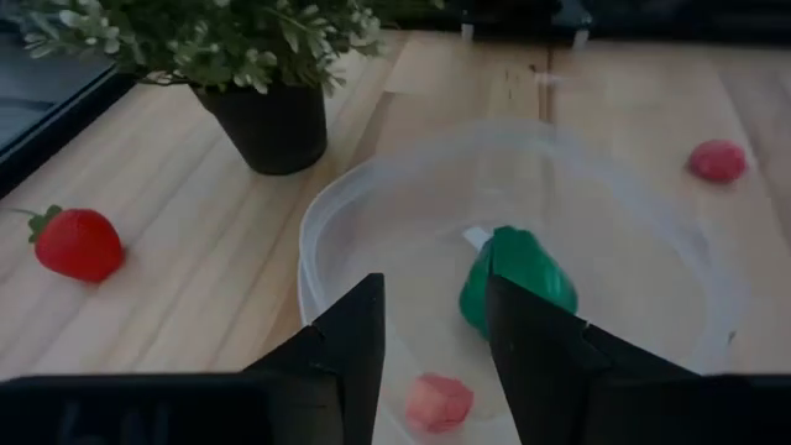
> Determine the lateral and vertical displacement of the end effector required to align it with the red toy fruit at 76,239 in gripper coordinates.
Left 7.8 inches; down 1.2 inches
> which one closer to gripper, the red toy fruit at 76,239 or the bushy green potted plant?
The bushy green potted plant
